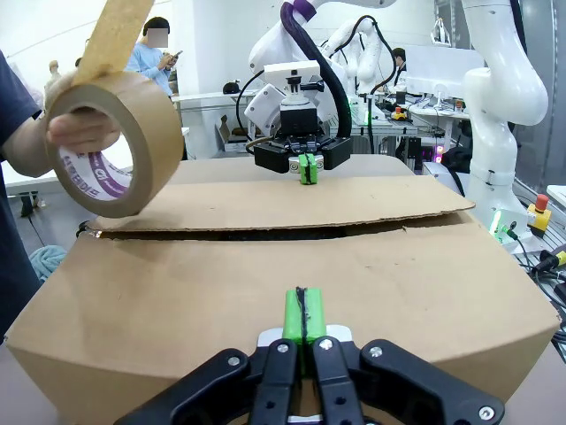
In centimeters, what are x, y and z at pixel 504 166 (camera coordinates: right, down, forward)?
(48.1, -11.1, 56.9)

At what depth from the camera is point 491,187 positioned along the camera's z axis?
593 mm

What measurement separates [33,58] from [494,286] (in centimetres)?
659.9

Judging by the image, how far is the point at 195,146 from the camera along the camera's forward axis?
3906 mm

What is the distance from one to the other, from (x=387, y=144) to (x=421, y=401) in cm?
265.4

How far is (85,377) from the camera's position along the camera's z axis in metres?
0.137

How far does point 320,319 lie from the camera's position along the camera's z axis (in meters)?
0.132

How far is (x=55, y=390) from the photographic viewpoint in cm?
15.2

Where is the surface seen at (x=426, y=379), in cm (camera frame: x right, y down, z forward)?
(4.6, 5.1, 8.6)

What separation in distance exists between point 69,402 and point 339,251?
218mm

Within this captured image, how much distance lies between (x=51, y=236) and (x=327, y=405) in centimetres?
292.3

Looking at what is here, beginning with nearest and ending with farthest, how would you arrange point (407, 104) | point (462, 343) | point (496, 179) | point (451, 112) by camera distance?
point (462, 343) → point (496, 179) → point (451, 112) → point (407, 104)

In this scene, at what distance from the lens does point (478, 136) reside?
0.591m

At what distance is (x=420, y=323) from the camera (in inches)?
6.01

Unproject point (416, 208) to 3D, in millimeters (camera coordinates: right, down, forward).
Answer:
(119, -8, 268)

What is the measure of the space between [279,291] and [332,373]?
8.9 cm

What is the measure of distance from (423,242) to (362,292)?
0.081 meters

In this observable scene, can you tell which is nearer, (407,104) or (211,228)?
(211,228)

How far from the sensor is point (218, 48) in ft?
13.399

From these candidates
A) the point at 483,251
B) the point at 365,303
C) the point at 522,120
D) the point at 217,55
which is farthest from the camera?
the point at 217,55

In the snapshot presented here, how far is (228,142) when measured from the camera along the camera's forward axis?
4554 millimetres

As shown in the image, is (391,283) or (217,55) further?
(217,55)
